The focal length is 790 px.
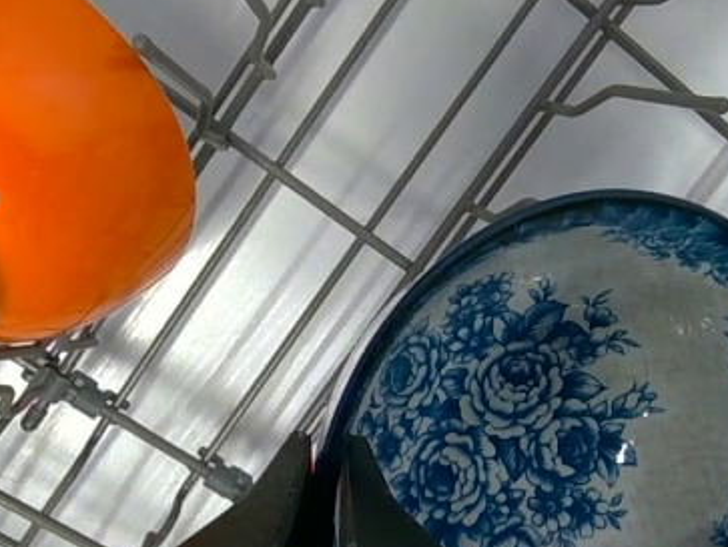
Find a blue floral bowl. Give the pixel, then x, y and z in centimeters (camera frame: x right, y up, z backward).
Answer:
(606,393), at (6.1, -3.0, -19.4)

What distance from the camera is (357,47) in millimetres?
298

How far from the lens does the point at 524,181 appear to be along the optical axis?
0.316 metres

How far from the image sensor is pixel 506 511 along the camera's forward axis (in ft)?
0.630

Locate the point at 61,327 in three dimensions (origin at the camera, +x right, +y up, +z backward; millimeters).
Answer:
(-85, -15, -220)

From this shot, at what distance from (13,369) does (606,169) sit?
24.5cm

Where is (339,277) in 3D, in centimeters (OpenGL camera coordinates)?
(-0.9, -0.2, -31.1)

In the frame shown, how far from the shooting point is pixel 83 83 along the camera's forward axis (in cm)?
19.2

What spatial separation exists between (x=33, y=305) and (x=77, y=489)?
0.146m

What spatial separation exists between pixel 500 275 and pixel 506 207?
0.144 metres

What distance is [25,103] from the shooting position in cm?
18.4

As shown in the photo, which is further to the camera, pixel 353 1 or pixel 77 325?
pixel 353 1

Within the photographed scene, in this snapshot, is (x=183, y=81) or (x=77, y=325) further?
(x=183, y=81)

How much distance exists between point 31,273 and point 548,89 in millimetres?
202

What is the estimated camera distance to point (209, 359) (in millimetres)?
315

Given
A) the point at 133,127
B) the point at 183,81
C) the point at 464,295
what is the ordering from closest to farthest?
1. the point at 464,295
2. the point at 133,127
3. the point at 183,81

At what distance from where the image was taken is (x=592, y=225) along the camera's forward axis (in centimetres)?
17.0

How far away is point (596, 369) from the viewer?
193 millimetres
